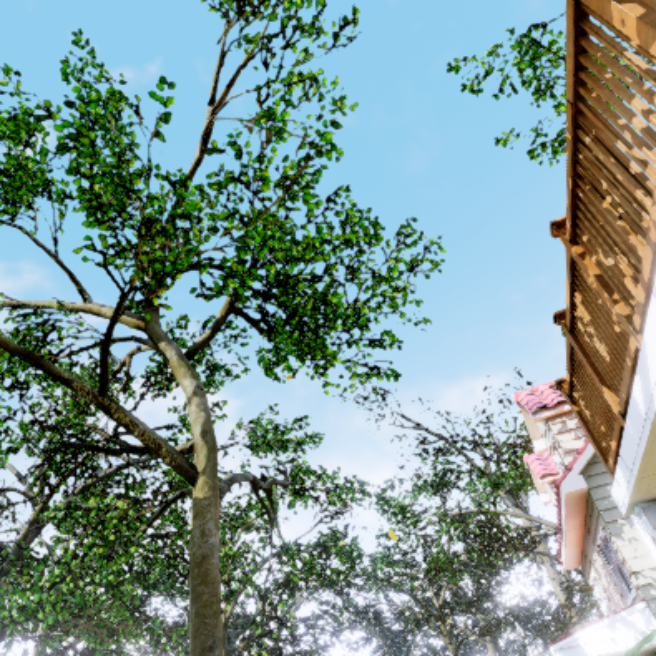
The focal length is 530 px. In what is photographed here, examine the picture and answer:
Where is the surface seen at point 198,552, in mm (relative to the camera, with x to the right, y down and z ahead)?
(-1870, 3136, 7326)

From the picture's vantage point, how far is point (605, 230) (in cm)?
311

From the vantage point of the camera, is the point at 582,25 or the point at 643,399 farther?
the point at 643,399

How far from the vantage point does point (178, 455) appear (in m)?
8.32

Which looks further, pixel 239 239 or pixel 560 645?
pixel 560 645

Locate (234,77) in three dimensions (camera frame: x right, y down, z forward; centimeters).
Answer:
(-191, -497, 1028)

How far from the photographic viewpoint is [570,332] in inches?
176

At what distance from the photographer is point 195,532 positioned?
7576mm

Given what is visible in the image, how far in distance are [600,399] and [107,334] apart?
22.1ft

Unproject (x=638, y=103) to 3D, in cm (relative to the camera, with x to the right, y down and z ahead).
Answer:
(122, -90, 229)

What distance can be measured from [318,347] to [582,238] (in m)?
7.58

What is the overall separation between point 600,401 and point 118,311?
6.30 meters

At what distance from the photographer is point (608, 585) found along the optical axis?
14980mm

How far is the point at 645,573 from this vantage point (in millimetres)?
11548

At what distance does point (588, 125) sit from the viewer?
9.07ft

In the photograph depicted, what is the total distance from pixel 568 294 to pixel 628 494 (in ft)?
5.46

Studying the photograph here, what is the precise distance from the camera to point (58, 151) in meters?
6.44

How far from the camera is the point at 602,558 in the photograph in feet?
47.0

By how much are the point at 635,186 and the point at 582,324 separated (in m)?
1.75

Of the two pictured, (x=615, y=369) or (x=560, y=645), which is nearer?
(x=615, y=369)

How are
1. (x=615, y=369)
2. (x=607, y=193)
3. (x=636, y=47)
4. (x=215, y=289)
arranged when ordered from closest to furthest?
(x=636, y=47), (x=607, y=193), (x=615, y=369), (x=215, y=289)

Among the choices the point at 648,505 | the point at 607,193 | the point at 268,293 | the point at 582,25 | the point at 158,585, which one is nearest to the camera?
the point at 582,25

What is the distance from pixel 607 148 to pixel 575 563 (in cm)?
1923
